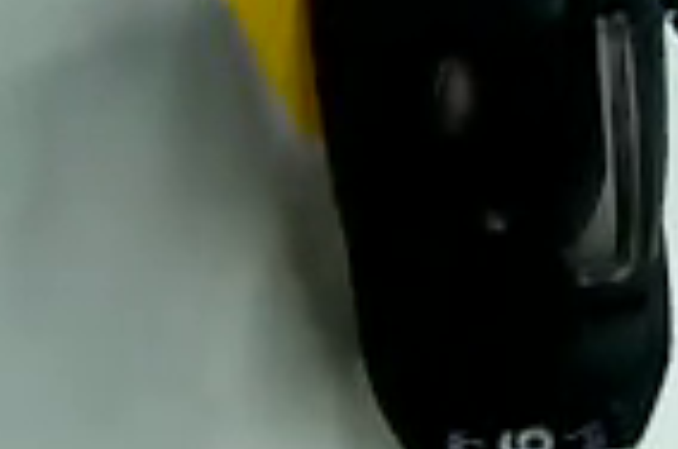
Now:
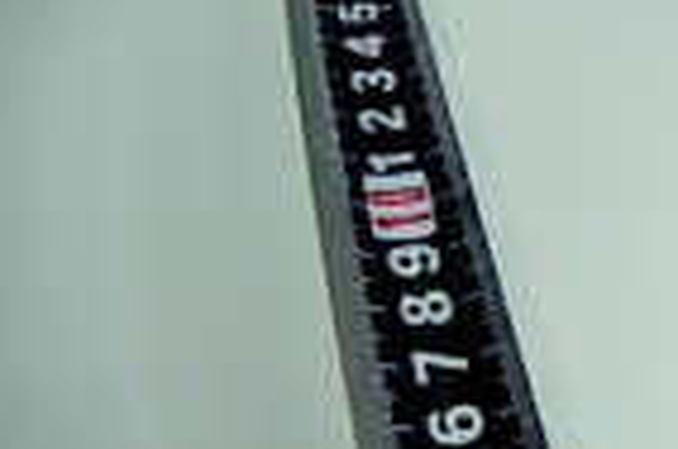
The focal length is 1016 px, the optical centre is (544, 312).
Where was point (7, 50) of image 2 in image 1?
out of view
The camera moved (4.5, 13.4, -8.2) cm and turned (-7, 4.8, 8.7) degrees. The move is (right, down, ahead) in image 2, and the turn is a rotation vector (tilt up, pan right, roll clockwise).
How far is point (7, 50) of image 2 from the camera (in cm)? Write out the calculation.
Same point in image 1: out of view, so can't triangulate
Depth ≈ 20.9 cm
